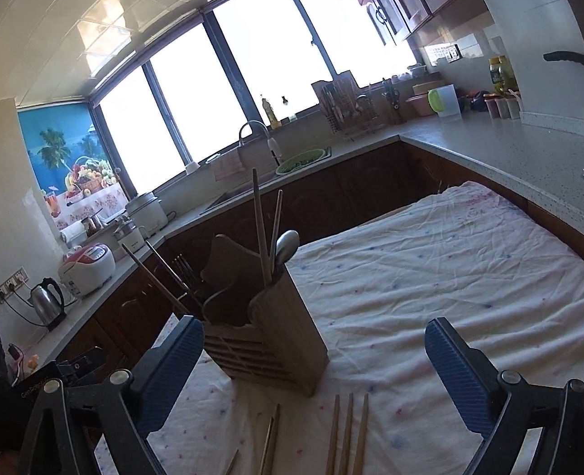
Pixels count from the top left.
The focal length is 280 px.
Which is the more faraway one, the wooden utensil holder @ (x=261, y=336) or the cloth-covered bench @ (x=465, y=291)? the cloth-covered bench
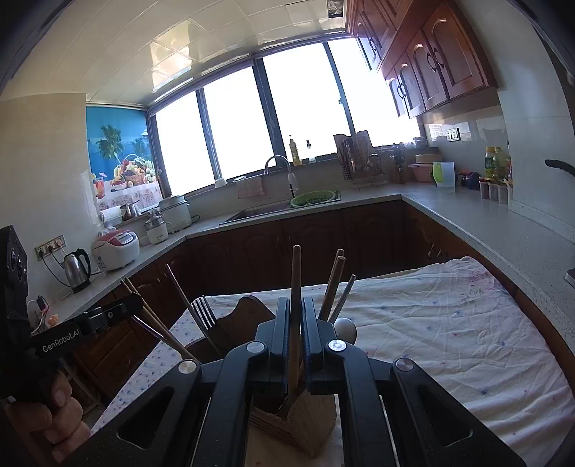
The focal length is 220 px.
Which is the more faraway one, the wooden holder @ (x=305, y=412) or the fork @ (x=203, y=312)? the fork
